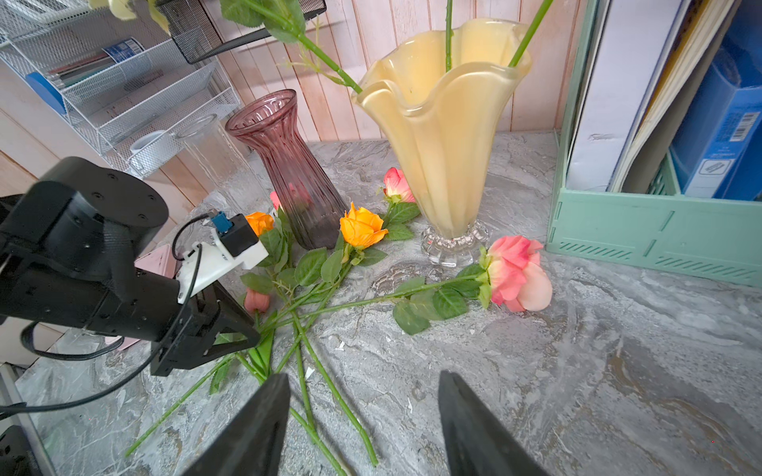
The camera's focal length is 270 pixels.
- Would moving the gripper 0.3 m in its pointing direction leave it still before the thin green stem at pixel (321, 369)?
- No
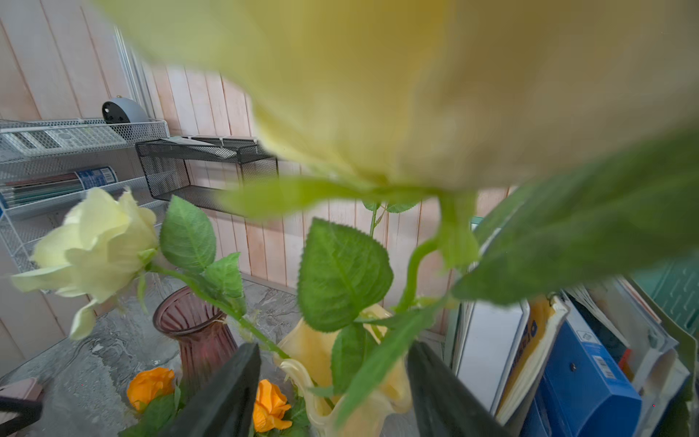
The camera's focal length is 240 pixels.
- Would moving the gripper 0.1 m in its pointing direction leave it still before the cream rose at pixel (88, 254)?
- No
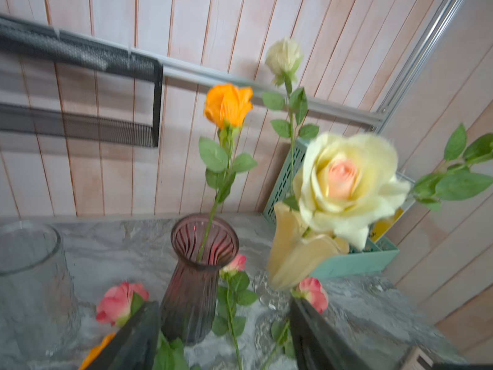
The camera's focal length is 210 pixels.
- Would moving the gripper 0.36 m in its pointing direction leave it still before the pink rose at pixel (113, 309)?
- No
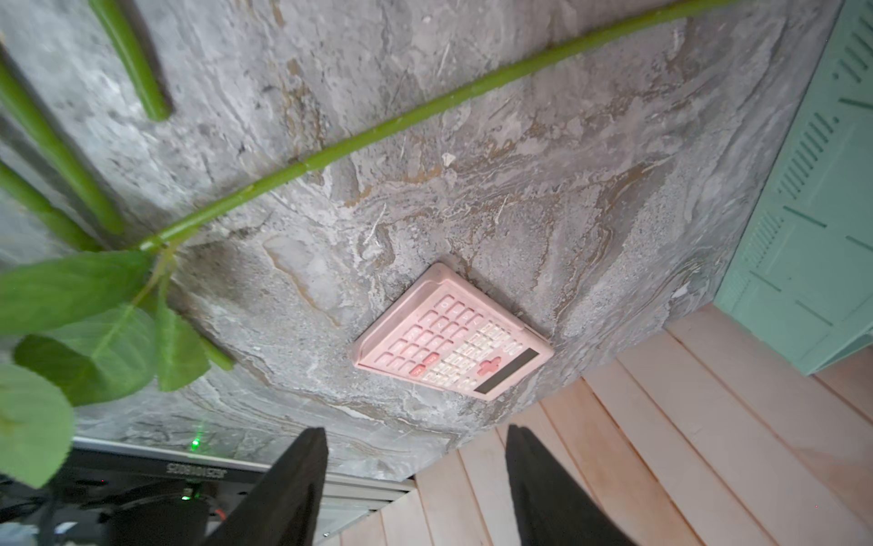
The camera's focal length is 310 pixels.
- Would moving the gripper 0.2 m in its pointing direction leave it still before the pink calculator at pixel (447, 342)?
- No
